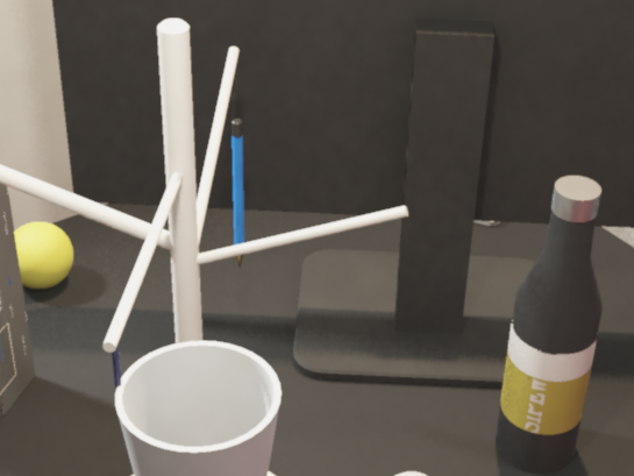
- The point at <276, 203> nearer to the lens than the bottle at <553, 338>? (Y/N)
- N
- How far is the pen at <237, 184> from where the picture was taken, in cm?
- That's 87.7cm.
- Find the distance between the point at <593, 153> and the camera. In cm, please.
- 95.6cm, roughly.
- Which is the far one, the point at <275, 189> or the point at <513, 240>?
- The point at <513, 240>, it's more distant.
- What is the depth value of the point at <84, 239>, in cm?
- Maybe 115.0cm.
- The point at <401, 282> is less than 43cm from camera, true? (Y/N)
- N
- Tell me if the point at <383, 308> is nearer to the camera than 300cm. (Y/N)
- Y
